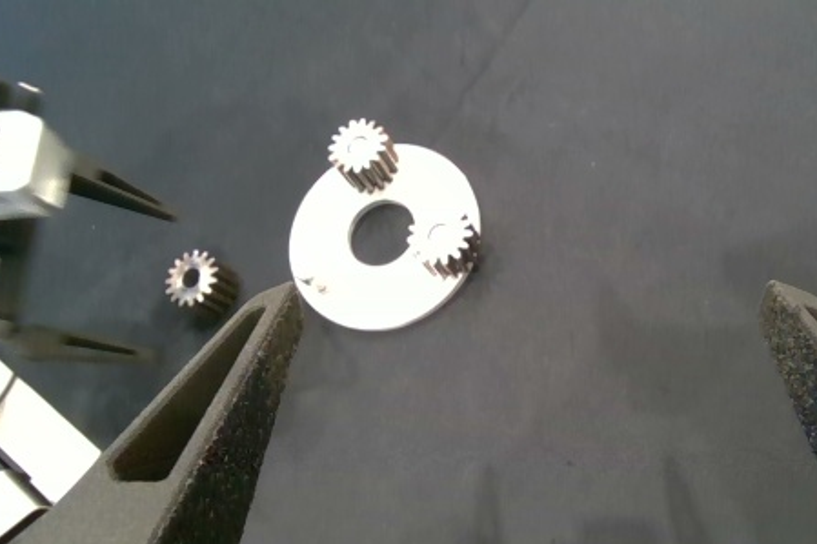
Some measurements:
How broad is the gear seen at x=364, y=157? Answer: 1.9 inches
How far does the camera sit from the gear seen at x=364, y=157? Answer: 15.5 inches
